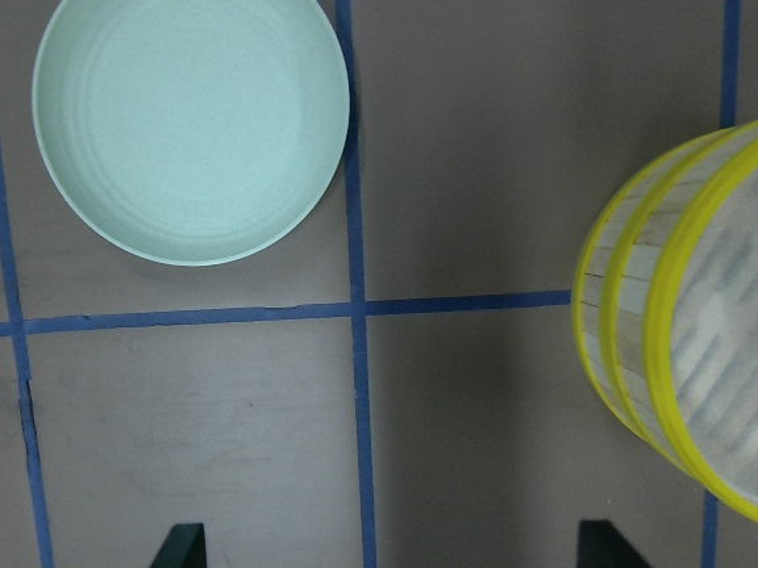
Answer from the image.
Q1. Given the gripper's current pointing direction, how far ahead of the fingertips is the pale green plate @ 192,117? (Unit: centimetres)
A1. 26.1 centimetres

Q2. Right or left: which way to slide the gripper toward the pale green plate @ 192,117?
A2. left

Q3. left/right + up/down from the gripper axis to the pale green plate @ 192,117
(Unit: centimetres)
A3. left 11.0 centimetres; up 16.4 centimetres

